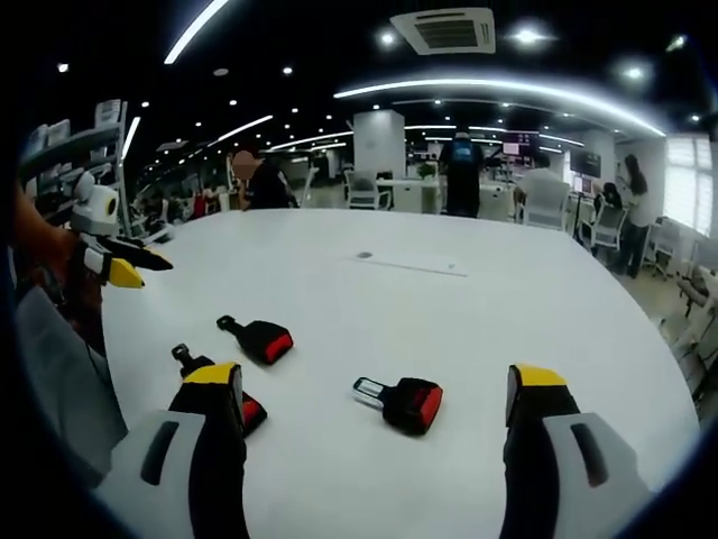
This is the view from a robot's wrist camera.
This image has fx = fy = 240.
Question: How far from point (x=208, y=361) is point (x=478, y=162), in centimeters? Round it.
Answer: about 309 centimeters

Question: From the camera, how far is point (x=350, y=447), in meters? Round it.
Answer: about 0.17 meters

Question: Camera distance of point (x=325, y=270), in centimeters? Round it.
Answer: about 54 centimeters

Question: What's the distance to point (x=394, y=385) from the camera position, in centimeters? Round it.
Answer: about 24 centimeters

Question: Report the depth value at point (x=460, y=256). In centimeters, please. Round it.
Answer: about 58 centimeters

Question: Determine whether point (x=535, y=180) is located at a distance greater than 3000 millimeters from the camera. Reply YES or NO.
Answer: NO

